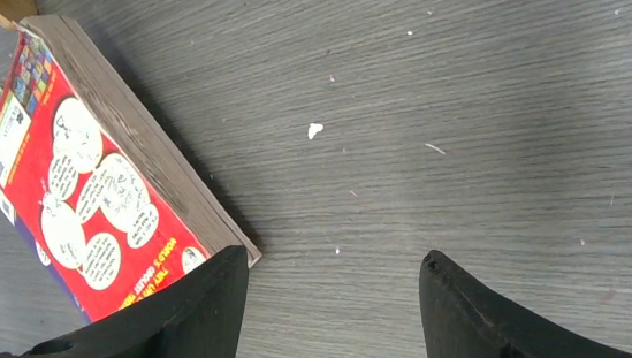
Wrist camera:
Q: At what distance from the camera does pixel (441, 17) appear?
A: ~20.6 cm
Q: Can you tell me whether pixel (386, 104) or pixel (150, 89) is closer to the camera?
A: pixel (386, 104)
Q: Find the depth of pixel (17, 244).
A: ~47.7 cm
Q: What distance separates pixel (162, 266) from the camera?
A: ~28.2 cm
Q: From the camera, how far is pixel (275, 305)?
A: ~29.1 cm
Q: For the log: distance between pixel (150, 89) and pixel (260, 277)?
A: ~13.9 cm
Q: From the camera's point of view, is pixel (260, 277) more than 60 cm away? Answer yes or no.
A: no
